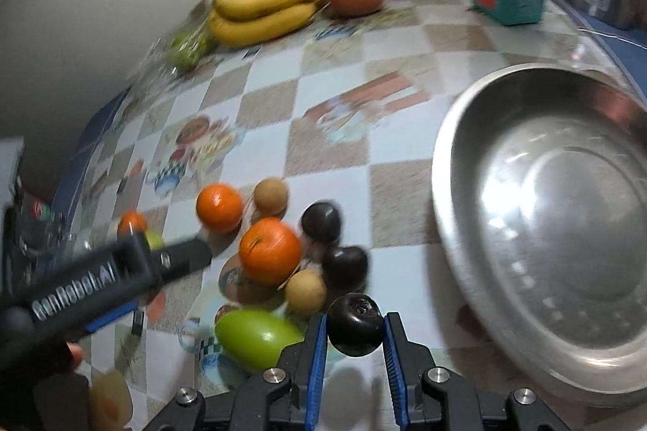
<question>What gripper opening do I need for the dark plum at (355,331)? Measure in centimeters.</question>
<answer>roughly 2.3 centimeters</answer>
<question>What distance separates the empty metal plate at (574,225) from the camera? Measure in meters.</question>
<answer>The camera is 0.146 meters from the empty metal plate at (574,225).</answer>
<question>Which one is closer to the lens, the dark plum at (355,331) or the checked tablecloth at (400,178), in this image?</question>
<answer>That's the dark plum.</answer>
